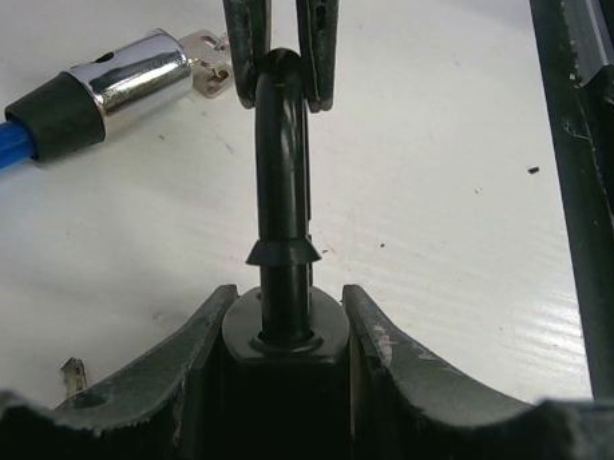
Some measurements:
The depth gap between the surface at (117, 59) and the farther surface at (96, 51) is 3.1 centimetres.
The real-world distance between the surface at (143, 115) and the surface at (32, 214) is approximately 5.0 centimetres.
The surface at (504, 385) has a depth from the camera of 17.6 centimetres.
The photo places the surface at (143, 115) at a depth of 18.2 centimetres.
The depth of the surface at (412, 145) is 22.7 centimetres.
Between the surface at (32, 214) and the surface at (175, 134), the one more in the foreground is the surface at (32, 214).
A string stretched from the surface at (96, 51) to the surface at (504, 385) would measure 19.5 centimetres.
